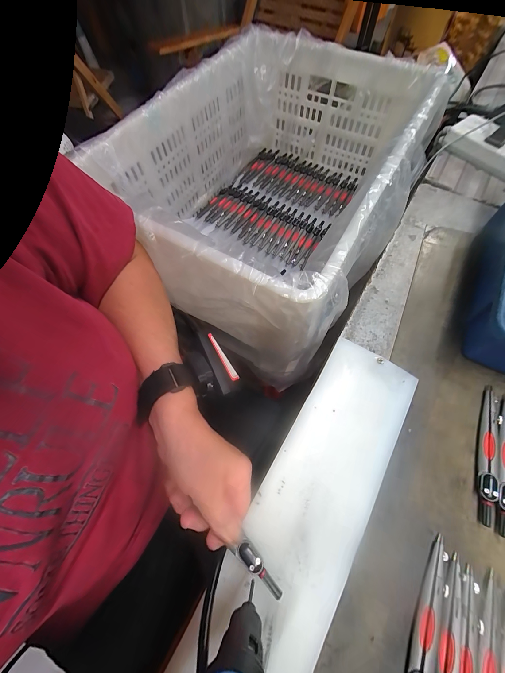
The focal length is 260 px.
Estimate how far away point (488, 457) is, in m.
0.245
